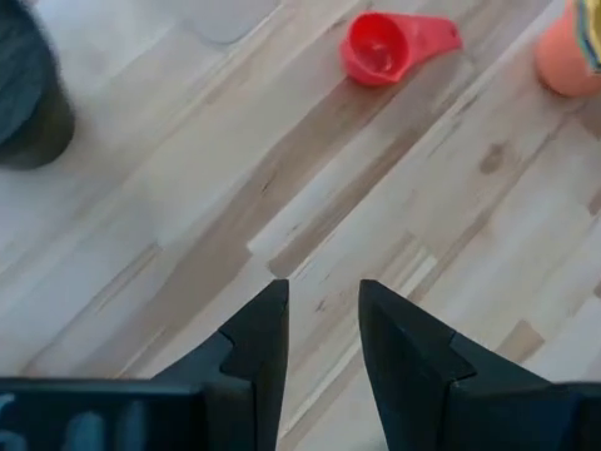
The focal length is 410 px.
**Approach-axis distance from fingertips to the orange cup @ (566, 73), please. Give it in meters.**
0.306 m.

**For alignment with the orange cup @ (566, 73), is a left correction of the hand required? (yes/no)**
No.

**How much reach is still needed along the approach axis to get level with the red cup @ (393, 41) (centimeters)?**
30.1 cm.

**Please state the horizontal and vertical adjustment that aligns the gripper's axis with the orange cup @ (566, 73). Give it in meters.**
Right: 0.245 m, then up: 0.064 m.

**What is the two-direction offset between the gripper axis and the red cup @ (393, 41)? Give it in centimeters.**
Right: 8.0 cm, then up: 9.0 cm.

